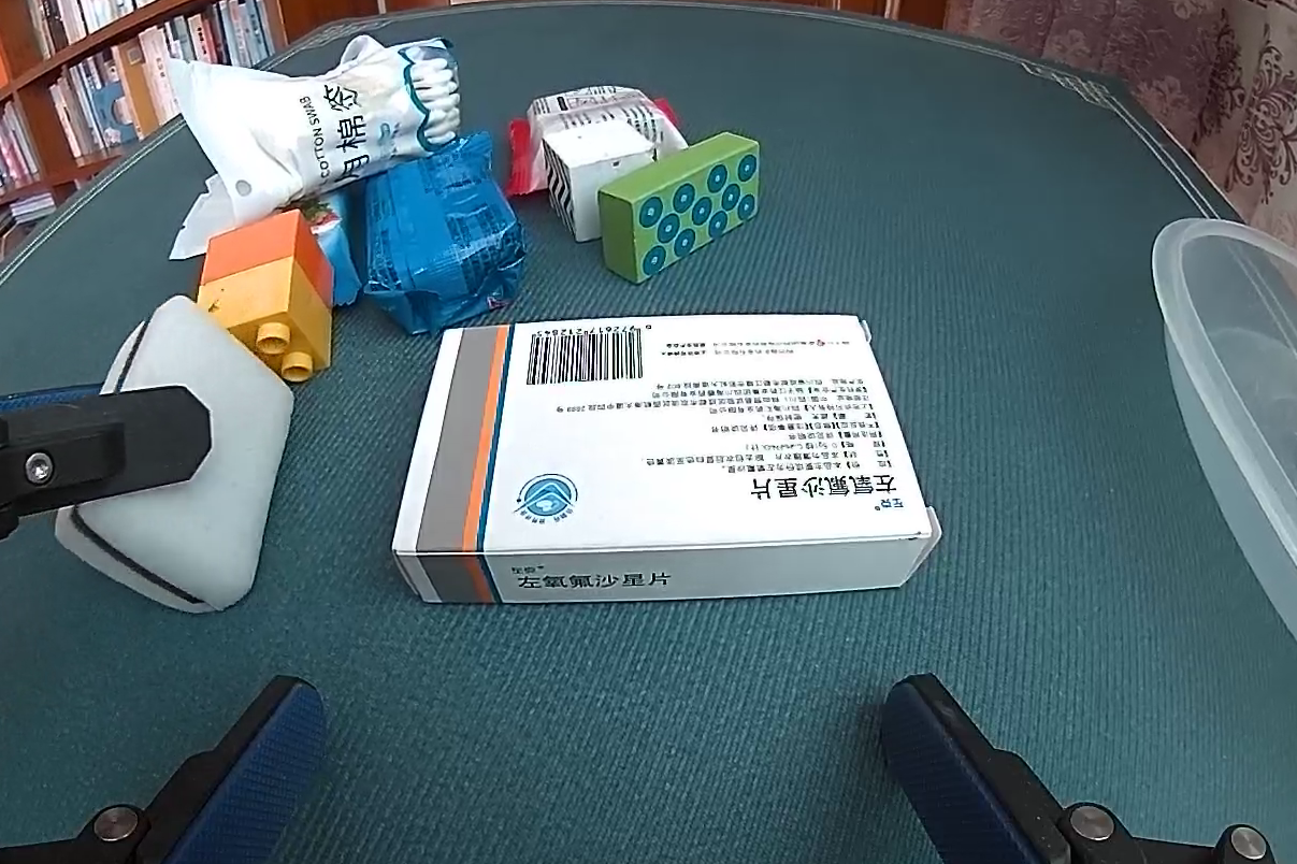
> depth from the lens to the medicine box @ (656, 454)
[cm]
Roughly 12.6 cm.
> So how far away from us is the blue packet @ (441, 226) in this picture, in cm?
Roughly 17.8 cm from the viewpoint.
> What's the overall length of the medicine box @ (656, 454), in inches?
Around 3.9 in, longest side.
